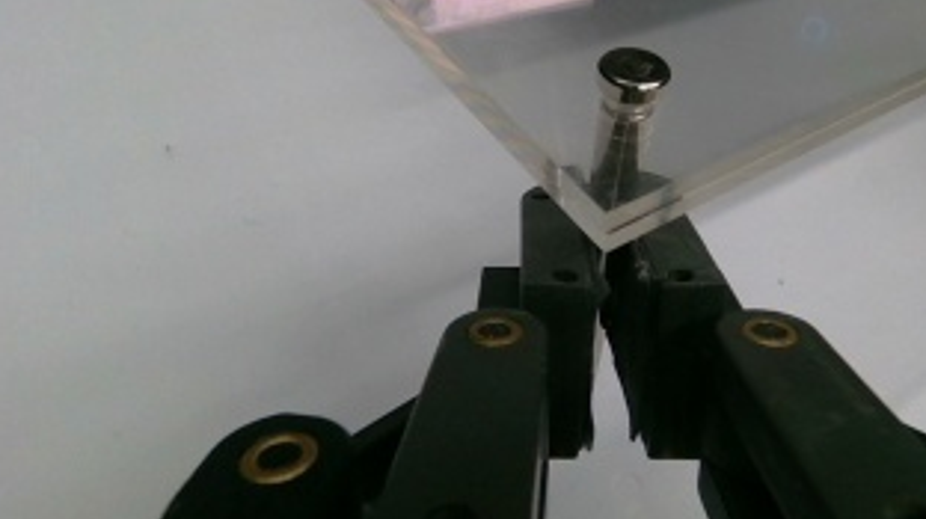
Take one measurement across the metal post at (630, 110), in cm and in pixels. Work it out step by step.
True span ≈ 2.3 cm
Endpoints: (623, 201), (635, 47)
Apparent span = √((635 - 623)² + (201 - 47)²) = 154 px
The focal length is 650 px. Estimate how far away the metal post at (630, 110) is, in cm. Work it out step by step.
Distance from the camera = focal length · true span / apparent span = 650 · 2.3 / 154 = 9.7 cm
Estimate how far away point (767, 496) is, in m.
0.071
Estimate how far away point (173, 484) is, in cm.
12.2
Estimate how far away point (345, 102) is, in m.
0.177
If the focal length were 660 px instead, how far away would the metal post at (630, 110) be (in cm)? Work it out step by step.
Distance from the camera = focal length · true span / apparent span = 660 · 2.3 / 154 = 9.9 cm
